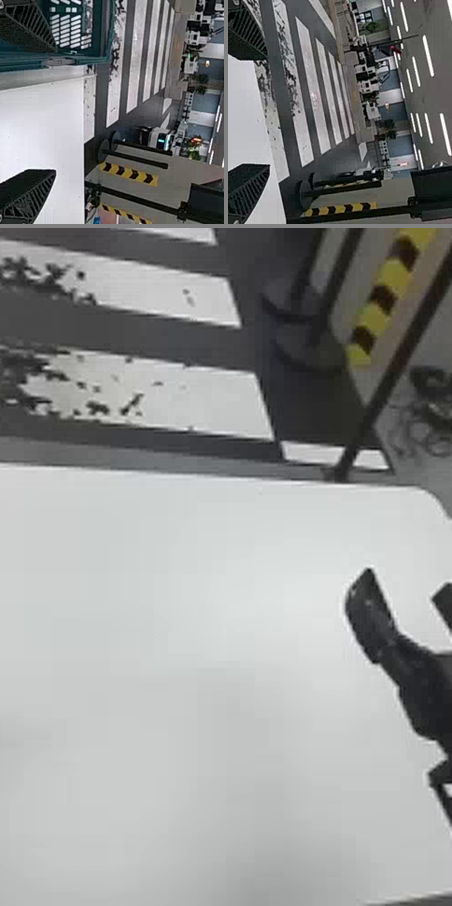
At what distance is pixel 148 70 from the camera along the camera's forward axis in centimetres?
412.7

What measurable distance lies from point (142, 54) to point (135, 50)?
0.38 m

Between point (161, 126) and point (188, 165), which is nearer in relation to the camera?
point (188, 165)

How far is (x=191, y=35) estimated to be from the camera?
26.644 ft

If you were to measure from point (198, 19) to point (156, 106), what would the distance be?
15.880ft

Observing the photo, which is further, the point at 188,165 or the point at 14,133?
the point at 188,165

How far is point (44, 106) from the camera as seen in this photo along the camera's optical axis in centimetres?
51.3

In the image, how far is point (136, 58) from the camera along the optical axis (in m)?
3.35

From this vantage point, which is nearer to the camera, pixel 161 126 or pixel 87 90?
pixel 87 90

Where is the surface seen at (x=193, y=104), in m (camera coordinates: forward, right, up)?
(14.297, 5.987, 0.584)

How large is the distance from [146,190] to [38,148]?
89.95 inches

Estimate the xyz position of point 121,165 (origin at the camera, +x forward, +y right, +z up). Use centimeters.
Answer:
(275.5, 13.9, -73.0)

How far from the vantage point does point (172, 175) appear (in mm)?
2591

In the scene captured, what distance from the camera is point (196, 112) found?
14298 mm

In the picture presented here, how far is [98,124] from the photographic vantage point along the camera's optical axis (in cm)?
253.7

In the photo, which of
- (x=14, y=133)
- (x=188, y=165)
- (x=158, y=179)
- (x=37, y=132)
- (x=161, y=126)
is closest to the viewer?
(x=14, y=133)

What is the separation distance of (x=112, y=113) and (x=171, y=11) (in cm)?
389.5

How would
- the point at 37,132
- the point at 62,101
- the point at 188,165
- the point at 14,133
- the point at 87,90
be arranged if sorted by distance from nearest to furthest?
the point at 14,133
the point at 37,132
the point at 62,101
the point at 87,90
the point at 188,165

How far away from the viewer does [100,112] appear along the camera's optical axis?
2.51 m

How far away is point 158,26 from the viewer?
13.983 ft

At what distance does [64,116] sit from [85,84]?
5.004 ft

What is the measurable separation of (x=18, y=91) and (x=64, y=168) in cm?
30.0

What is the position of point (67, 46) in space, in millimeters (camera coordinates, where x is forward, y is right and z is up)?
(455, -96, 143)
